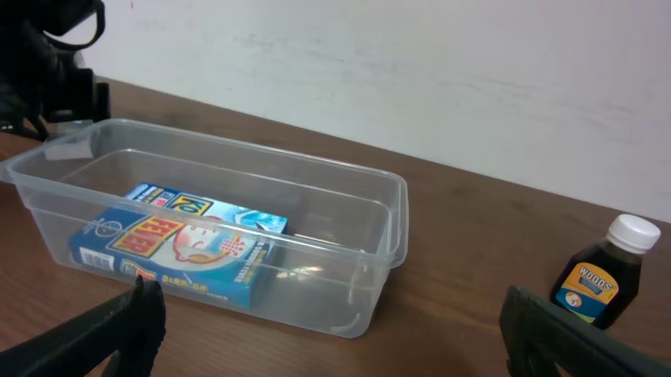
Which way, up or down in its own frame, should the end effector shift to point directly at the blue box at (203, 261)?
Down
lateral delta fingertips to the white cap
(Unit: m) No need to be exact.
Right: 0.24m
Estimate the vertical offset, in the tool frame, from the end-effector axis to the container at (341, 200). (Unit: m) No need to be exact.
Down: 0.09m
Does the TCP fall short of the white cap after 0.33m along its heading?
No
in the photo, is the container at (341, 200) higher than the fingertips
Yes
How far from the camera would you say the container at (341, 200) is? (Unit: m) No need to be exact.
0.35m
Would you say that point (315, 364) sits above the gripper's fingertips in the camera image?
No
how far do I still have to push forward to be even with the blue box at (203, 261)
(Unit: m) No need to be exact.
0.15m
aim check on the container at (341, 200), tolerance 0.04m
No
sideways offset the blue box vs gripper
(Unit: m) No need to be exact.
Left: 0.10m
